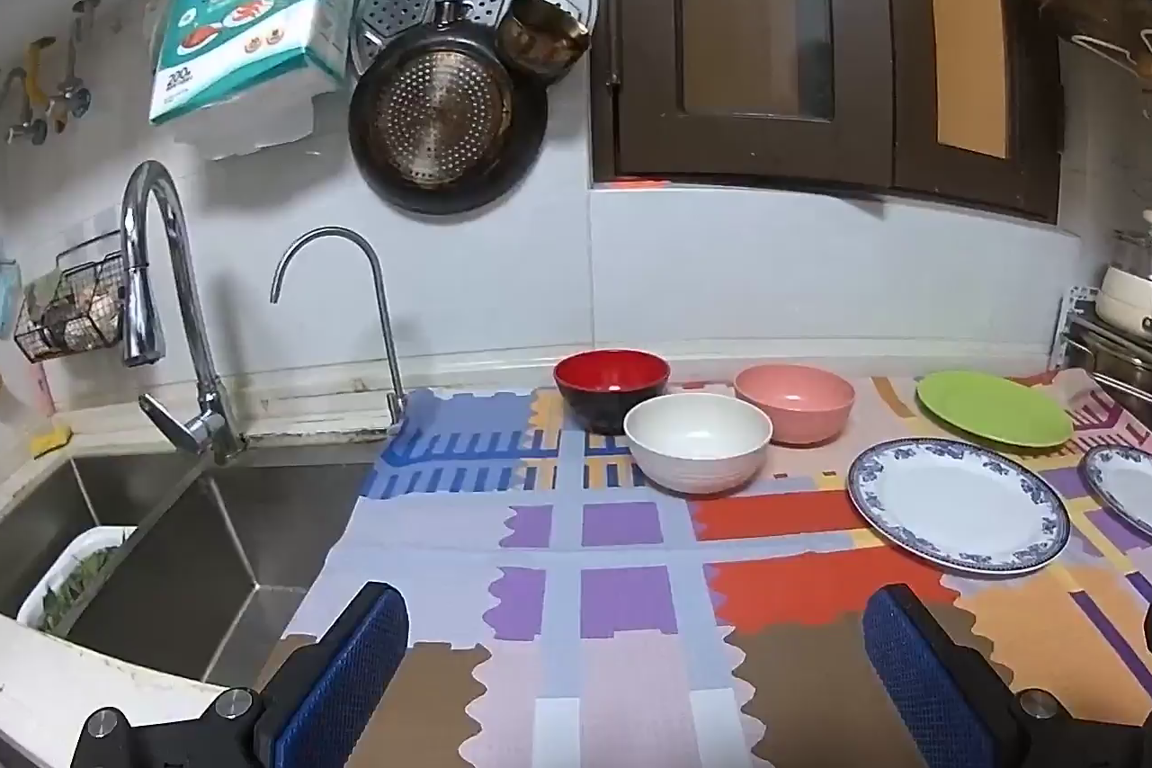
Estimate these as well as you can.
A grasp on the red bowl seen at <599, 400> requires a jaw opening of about 9.5 cm.
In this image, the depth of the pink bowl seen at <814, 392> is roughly 58.2 cm.
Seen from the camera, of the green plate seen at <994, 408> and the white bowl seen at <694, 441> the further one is the green plate.
